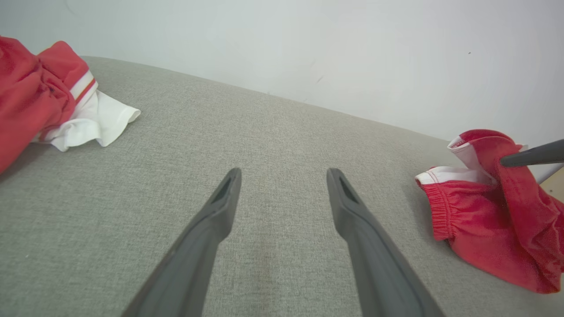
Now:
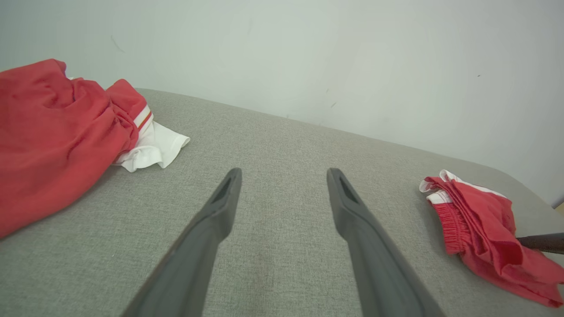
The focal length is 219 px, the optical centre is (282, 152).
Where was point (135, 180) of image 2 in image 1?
[67, 161]
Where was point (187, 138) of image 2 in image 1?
[136, 111]
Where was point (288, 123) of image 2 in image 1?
[266, 97]
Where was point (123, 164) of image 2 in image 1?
[53, 141]
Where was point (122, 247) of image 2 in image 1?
[39, 245]
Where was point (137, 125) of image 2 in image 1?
[75, 95]
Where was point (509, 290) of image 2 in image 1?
[498, 278]
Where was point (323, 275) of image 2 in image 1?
[295, 271]
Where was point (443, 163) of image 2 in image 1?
[430, 144]
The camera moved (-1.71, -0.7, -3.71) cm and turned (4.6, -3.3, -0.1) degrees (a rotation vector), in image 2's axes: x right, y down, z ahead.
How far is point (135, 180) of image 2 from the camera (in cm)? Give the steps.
In image 1: (67, 161)
Lens distortion: too large to triangulate
Depth by eye ~ 21.5 cm
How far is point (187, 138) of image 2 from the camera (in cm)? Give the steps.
In image 1: (136, 111)
Lens distortion: small
With the camera's turn undone = (136, 111) rotated by (-4.6, 3.3, 0.1) degrees = (155, 130)
Parallax in x = 155 - 187 = -32 px
Pixels from centre = 155 - 282 = -127 px
Depth = (focal length * move right - pixels from centre * move ahead) / parallax = (219 * (-1.71) - (-127) * (-3.71)) / (-32) = (-374.49 - 471.17) / (-32) = -845.66 / (-32) = 26.4 cm
